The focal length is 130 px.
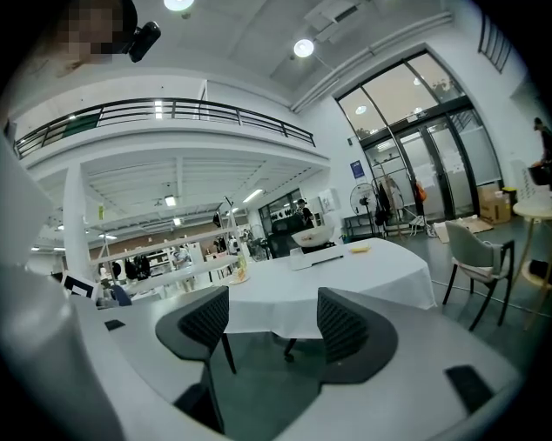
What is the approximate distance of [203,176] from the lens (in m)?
2.778

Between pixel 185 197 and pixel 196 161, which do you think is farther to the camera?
pixel 185 197

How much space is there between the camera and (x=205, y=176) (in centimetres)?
282.9

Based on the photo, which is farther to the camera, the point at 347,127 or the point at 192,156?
the point at 347,127

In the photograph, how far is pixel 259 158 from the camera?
2416mm

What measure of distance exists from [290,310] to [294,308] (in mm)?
21

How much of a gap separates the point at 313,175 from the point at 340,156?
1.122 m

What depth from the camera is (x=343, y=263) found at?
2.155 ft

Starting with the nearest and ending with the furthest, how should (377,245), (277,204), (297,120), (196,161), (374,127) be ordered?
(377,245) → (196,161) → (374,127) → (297,120) → (277,204)

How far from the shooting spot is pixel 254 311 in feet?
1.725

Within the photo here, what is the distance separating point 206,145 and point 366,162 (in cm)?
370.8

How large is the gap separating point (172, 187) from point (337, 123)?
4927mm

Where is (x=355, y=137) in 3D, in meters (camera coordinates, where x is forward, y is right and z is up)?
(3.038, 2.236, 2.313)

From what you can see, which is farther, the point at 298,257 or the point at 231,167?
the point at 231,167

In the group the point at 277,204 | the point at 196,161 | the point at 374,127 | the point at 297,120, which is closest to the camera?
the point at 196,161

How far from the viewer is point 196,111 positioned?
5.805 ft

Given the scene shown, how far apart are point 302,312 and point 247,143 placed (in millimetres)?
2418

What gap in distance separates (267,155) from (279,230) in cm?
168.7

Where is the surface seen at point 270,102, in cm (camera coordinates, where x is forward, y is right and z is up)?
(334.8, -14.8, 374.3)

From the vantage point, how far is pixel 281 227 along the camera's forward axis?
4.523ft

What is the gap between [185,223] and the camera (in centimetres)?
479.0

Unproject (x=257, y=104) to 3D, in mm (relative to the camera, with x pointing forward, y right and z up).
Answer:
(2953, -492, 3219)

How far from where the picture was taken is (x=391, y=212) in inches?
107.48
